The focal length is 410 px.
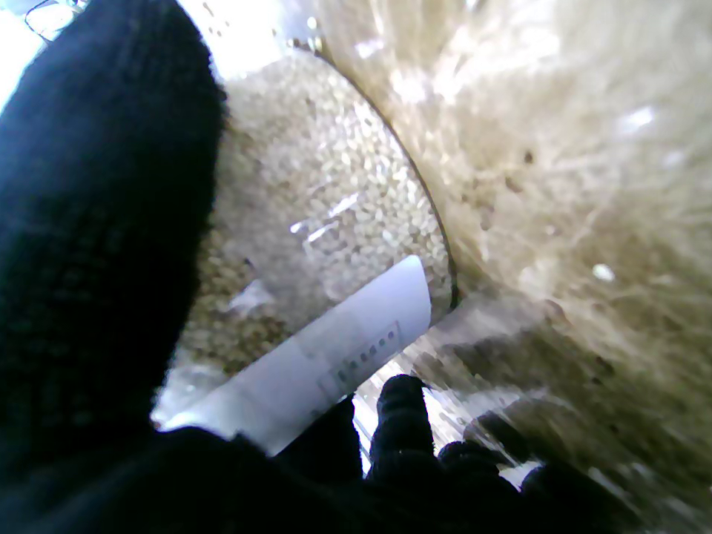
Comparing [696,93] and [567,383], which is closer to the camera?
[696,93]

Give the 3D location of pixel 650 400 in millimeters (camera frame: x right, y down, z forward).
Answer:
(47, 21, 60)

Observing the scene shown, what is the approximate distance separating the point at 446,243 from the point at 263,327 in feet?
0.137

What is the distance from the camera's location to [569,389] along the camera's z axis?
0.078 meters

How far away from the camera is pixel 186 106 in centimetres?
6.4

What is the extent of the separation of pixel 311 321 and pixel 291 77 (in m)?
0.050

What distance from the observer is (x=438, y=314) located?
9.9cm

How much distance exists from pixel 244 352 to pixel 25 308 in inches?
1.33

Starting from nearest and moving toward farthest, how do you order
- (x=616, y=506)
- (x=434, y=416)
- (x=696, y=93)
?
(x=696, y=93), (x=616, y=506), (x=434, y=416)

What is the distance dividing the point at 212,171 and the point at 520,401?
8.8cm

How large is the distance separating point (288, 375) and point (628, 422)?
0.064 m

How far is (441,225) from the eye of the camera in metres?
0.086

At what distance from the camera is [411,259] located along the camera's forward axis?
0.280 ft

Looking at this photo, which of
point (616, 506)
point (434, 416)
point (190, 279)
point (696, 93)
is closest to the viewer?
point (696, 93)

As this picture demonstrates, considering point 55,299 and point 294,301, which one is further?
point 294,301

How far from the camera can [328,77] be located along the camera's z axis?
8.5 centimetres

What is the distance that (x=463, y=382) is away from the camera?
12.8 cm

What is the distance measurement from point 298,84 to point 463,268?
2.05 inches

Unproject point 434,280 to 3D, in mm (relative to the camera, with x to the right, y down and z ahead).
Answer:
(18, 3, 90)

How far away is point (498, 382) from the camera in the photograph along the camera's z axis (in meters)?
0.105

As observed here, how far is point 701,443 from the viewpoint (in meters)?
0.056

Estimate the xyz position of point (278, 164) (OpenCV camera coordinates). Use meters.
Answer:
(-0.014, -0.020, 0.079)
